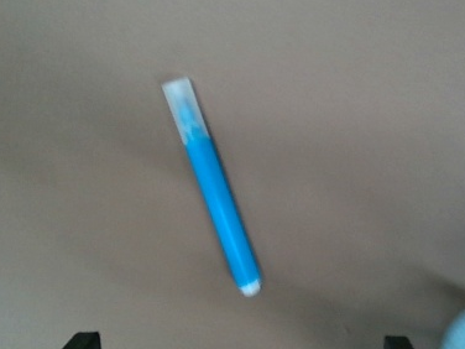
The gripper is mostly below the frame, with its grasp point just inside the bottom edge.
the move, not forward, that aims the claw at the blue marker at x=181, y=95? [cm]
4.3 cm left; 9.0 cm up.
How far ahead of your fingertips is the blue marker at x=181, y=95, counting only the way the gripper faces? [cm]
11.6 cm.
